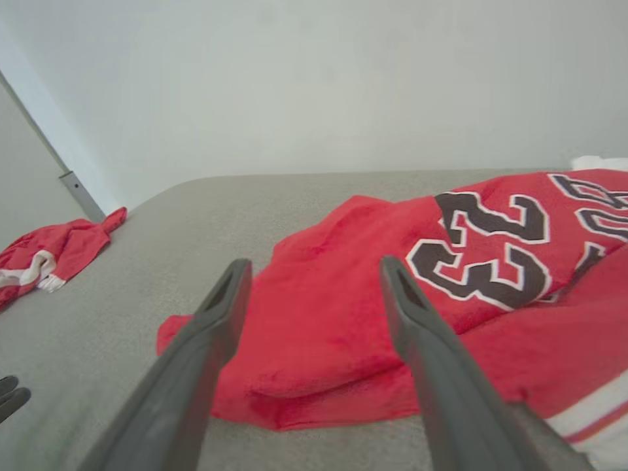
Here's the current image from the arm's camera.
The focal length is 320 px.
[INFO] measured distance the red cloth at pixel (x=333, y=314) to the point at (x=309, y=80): 50 centimetres.
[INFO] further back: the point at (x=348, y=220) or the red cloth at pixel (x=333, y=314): The point at (x=348, y=220).
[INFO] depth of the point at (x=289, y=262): 27 centimetres.
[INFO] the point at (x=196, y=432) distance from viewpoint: 7 centimetres.
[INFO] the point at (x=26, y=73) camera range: 92 centimetres.
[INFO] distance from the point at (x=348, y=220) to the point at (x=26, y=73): 114 centimetres.
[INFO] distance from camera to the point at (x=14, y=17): 86 centimetres.
